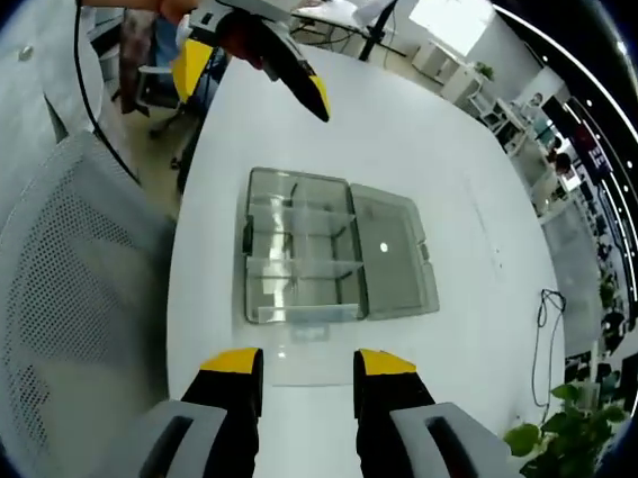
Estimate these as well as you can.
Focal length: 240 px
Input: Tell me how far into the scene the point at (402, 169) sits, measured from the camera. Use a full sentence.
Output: From where the picture was taken, the point at (402, 169) is about 0.405 m away.
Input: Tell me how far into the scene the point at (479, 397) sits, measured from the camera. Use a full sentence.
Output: From where the picture was taken, the point at (479, 397) is about 0.262 m away.
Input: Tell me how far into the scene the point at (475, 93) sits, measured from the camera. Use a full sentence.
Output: From where the picture was taken, the point at (475, 93) is about 2.407 m away.
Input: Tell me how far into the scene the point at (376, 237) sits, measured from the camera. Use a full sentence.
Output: From where the picture was taken, the point at (376, 237) is about 0.281 m away.
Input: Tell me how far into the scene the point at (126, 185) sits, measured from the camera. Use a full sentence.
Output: From where the picture was taken, the point at (126, 185) is about 0.158 m away.
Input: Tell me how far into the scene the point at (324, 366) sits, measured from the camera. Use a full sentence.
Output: From where the picture was taken, the point at (324, 366) is about 0.222 m away.
